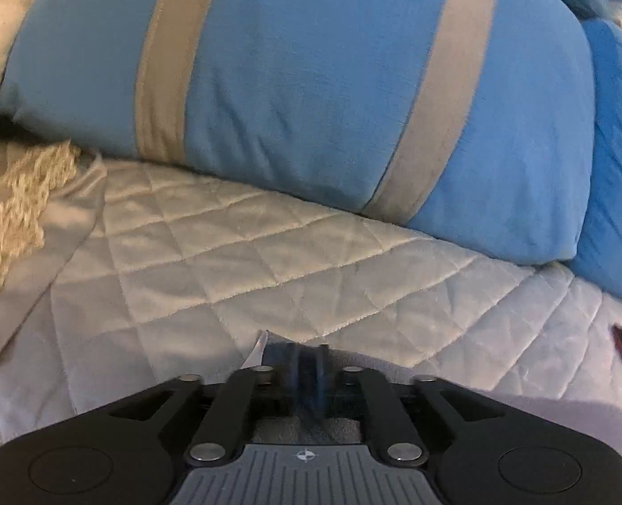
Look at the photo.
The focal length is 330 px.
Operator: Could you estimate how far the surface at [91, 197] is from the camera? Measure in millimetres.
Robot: Roughly 222 millimetres from the viewpoint.
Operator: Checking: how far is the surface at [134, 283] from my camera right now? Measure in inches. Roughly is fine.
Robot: Its depth is about 7 inches.
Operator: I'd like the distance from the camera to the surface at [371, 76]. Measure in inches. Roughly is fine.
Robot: Approximately 8 inches.
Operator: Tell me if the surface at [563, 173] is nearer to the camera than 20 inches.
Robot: Yes
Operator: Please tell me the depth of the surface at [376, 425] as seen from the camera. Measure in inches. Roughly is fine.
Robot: Around 3 inches.
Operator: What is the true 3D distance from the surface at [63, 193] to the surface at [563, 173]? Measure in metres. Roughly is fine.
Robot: Roughly 0.44 metres in a straight line.
